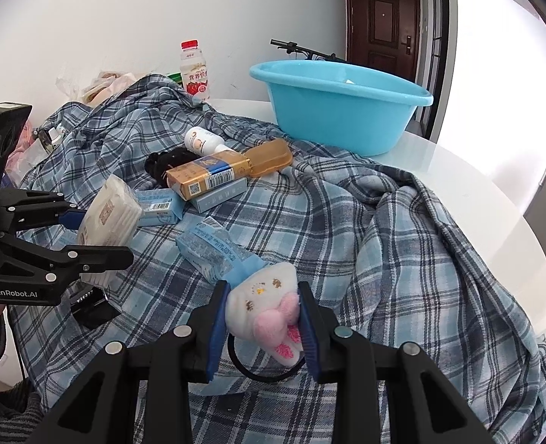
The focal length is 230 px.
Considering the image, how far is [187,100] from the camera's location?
17.21 inches

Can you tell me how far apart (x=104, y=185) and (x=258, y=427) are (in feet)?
0.69

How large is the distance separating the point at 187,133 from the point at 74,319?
28.8 centimetres

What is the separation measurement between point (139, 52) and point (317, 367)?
41.42 inches

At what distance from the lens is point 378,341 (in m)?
0.14

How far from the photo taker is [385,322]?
0.15 m

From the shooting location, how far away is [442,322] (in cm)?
14.1

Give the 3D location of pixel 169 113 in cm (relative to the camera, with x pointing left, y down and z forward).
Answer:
(20.6, -22.2, 40.5)

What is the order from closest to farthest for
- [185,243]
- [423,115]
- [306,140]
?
1. [185,243]
2. [306,140]
3. [423,115]

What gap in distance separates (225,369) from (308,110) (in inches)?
11.66

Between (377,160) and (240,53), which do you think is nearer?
(377,160)

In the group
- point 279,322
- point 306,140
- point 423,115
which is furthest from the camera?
point 423,115

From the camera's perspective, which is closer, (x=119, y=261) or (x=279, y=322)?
(x=279, y=322)

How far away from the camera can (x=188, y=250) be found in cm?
19.1

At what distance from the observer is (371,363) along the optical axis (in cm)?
5.7

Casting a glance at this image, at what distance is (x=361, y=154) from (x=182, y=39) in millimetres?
1023

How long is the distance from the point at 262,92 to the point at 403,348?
1.76 m

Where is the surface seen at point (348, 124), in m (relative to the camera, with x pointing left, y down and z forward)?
(-0.098, -0.126, 0.272)

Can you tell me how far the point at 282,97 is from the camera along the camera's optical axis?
290 millimetres

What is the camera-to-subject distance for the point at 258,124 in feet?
1.37

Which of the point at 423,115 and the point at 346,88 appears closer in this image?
the point at 346,88

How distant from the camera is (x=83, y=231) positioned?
0.450 ft

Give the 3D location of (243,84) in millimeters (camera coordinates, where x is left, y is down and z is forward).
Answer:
(178, -875, 1293)
